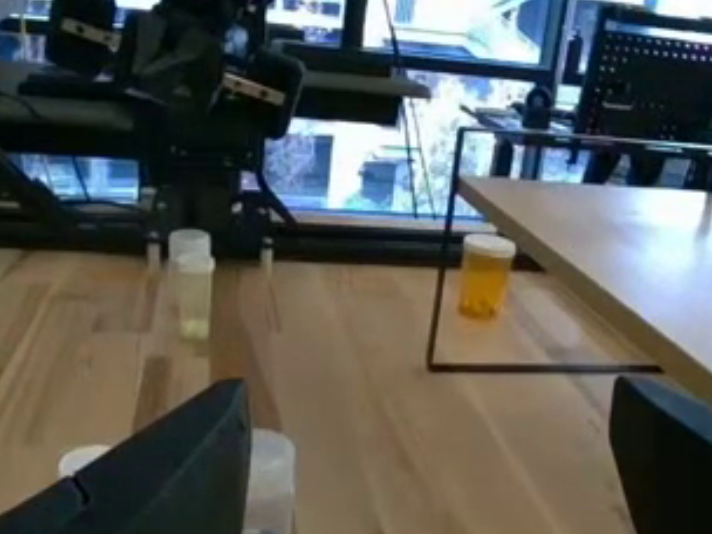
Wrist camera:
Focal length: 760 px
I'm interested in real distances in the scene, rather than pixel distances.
Please estimate how far pixel (612, 469) lies from pixel (701, 261).
15.0 cm
depth check: pixel (483, 62) beyond pixel (69, 300)? (Y/N)
Y
Pixel (31, 333) — depth?
54.5 cm
How far from the camera would you say pixel (200, 411) is?
9.3 cm
How far is pixel (612, 469) from where the picture was taken?
45.4 cm
the depth at pixel (495, 43)?
343.9 cm
